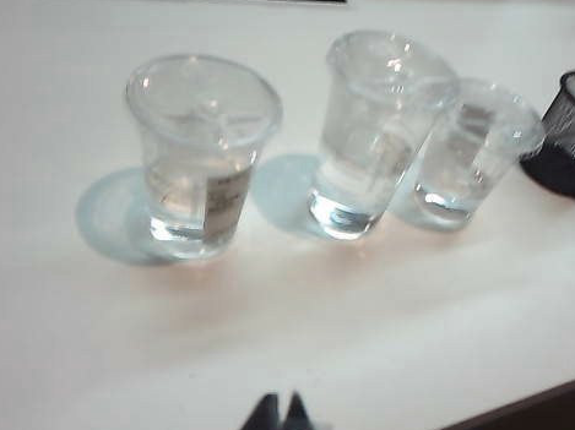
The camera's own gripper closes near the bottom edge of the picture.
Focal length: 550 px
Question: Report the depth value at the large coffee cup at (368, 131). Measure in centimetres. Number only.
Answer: 38.1

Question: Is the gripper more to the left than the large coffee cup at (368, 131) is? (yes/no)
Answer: Yes

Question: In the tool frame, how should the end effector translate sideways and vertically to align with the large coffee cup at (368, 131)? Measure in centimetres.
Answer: right by 2.8, then down by 6.8

